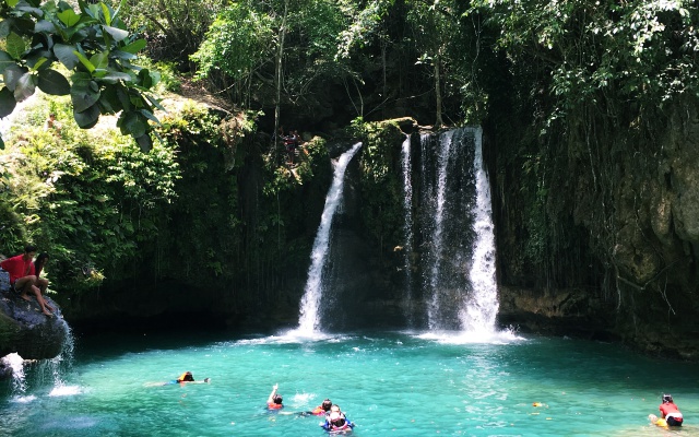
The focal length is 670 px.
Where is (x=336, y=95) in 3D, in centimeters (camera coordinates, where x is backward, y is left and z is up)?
(-2606, 49, 477)

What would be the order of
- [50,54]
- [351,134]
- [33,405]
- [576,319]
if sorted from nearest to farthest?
1. [50,54]
2. [33,405]
3. [576,319]
4. [351,134]

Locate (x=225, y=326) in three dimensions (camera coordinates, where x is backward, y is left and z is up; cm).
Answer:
(-2178, 402, -349)

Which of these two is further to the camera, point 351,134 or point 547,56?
point 351,134

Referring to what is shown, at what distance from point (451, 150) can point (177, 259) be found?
8.88 meters

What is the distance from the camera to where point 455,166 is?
20.8 metres

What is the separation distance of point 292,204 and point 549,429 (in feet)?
43.0

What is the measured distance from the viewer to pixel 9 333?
31.8 ft

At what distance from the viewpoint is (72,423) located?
34.0 feet

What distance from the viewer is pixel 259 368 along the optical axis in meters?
14.7

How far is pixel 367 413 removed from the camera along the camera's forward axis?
1094 centimetres

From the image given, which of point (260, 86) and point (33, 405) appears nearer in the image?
point (33, 405)

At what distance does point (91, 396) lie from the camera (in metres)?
12.2

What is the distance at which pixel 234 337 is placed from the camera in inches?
777

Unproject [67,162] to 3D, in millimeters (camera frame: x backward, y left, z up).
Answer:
(-15930, 6693, 1333)

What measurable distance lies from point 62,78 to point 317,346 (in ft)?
48.3

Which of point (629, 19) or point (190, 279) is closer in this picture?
point (629, 19)

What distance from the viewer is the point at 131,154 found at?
17453 millimetres

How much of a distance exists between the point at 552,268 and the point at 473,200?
349cm

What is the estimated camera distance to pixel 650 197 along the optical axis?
1384 centimetres

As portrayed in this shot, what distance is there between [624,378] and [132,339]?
43.4 ft

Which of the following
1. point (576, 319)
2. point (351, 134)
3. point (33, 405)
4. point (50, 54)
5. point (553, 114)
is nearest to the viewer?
point (50, 54)

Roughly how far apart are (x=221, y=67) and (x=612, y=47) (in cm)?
1248
